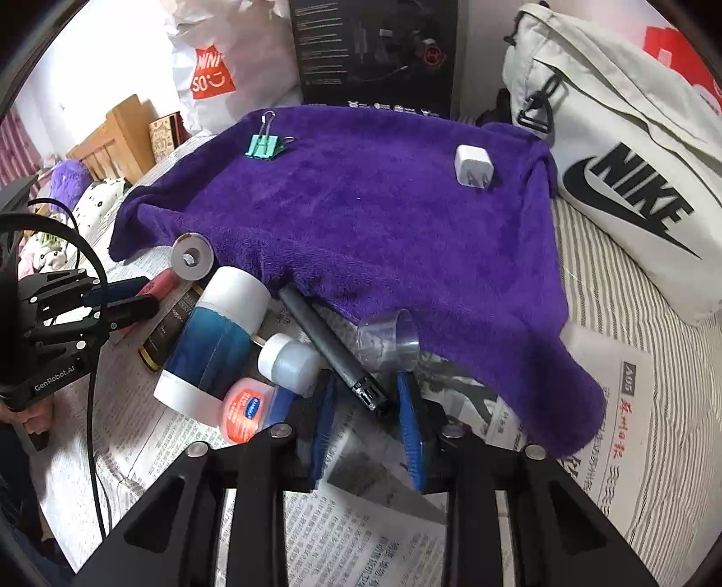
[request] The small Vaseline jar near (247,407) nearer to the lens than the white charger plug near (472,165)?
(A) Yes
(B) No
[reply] A
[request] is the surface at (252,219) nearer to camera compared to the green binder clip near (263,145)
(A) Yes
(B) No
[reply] A
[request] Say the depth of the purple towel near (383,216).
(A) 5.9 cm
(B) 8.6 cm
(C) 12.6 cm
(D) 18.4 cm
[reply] D
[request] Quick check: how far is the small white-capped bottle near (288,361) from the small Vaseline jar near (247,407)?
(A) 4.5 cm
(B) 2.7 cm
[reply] B
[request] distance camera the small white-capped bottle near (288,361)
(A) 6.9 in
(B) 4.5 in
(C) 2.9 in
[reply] B
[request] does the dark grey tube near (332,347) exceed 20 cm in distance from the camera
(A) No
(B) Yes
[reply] A
